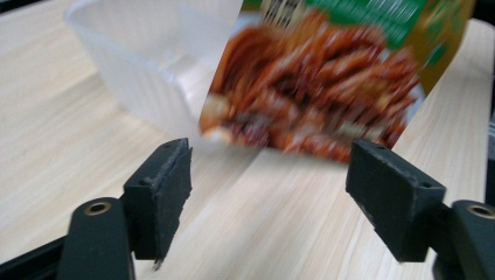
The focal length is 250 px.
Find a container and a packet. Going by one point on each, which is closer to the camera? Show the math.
Container: at (153, 41), depth: about 27.0 cm
Packet: at (332, 65), depth: about 16.4 cm
Depths: 16.4 < 27.0
Answer: packet
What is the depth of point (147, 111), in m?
0.215
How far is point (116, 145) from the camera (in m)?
0.224
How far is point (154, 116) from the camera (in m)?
0.213
